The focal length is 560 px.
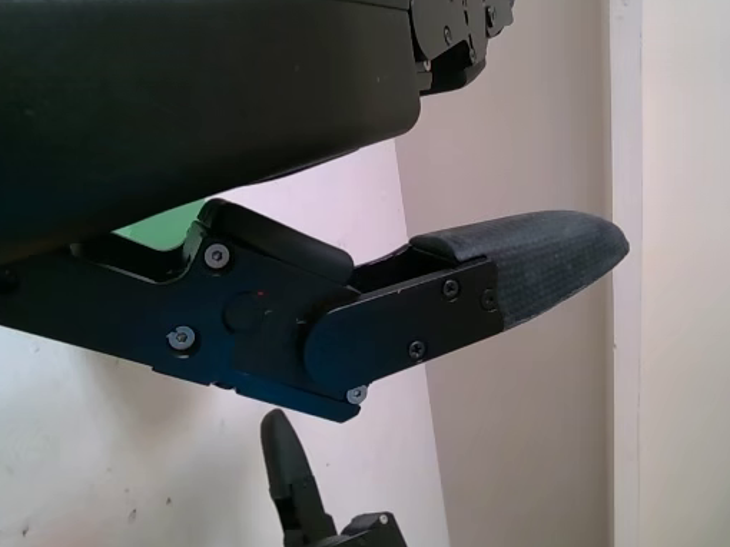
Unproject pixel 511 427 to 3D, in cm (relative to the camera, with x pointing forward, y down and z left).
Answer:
(69.3, 18.8, -18.0)

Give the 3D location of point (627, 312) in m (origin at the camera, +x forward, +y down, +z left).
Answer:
(0.592, 0.042, -0.279)

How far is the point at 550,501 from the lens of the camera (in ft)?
2.35

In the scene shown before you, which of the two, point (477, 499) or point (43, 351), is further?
point (477, 499)

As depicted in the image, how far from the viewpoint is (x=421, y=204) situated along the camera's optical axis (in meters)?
0.62

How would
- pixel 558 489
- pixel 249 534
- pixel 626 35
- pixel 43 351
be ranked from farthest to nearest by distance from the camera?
pixel 558 489 > pixel 626 35 > pixel 249 534 > pixel 43 351

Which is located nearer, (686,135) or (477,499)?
(686,135)

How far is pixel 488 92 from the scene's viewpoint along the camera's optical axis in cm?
55.8

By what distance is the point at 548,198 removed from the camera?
0.58 metres

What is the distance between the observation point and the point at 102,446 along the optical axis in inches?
9.35

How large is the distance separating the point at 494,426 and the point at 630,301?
227mm

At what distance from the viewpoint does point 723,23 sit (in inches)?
19.43

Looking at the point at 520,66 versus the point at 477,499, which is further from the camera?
the point at 477,499

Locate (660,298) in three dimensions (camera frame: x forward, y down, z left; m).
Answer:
(0.597, 0.027, -0.317)

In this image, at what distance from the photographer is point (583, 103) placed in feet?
1.76

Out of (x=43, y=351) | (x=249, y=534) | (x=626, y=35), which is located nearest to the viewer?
(x=43, y=351)

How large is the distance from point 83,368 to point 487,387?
1.751 ft

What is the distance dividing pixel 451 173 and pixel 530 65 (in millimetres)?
133

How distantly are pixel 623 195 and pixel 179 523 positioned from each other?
47.9 cm

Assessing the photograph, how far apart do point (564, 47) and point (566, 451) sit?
46.3cm

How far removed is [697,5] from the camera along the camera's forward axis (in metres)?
0.49

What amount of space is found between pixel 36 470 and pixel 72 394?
1.15 inches

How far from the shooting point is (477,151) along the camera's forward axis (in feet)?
1.91
